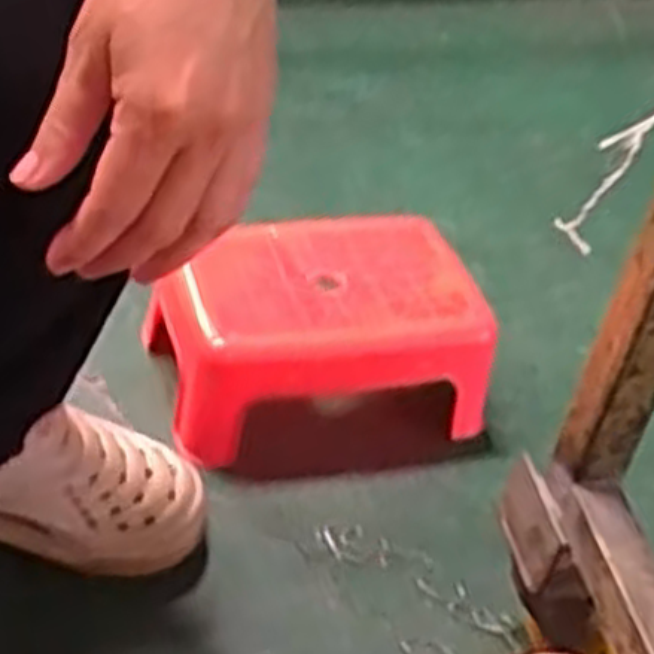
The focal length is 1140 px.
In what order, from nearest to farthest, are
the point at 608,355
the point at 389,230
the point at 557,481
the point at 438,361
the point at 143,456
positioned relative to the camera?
the point at 608,355 → the point at 557,481 → the point at 143,456 → the point at 438,361 → the point at 389,230

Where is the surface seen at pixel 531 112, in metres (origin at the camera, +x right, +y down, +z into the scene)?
(0.235, -0.250, 1.336)

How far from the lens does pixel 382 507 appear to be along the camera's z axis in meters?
0.842

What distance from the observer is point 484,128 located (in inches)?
51.31

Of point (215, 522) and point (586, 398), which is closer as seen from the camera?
point (586, 398)

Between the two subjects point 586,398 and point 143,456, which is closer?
point 586,398

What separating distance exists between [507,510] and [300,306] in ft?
0.724

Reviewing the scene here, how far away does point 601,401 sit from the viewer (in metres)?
0.640

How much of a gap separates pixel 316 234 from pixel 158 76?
0.561m

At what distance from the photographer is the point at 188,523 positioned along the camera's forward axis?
746 millimetres

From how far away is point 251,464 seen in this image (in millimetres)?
885

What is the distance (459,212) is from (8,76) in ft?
2.246

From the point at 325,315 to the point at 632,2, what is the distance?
2.996 ft

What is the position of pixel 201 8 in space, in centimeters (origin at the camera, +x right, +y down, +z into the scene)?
(-4.1, -10.4, 36.4)

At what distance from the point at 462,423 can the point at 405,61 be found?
2.149ft

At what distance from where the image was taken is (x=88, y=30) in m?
0.379

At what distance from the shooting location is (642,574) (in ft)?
2.064

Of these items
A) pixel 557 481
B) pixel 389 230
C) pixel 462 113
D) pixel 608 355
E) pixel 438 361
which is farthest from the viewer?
pixel 462 113

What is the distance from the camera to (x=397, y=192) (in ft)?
3.779

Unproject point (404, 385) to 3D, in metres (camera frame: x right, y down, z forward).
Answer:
(0.056, 0.042, 0.864)

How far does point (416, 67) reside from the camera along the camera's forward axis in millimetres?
1421

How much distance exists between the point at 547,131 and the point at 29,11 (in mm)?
886

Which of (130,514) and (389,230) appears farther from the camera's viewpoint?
(389,230)
